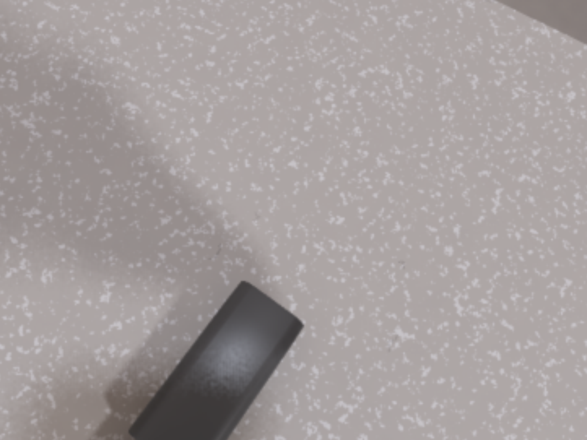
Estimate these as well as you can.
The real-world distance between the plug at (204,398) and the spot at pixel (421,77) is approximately 10.9 centimetres.
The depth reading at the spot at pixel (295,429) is 14.5 centimetres.
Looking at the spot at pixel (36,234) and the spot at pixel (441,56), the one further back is the spot at pixel (441,56).
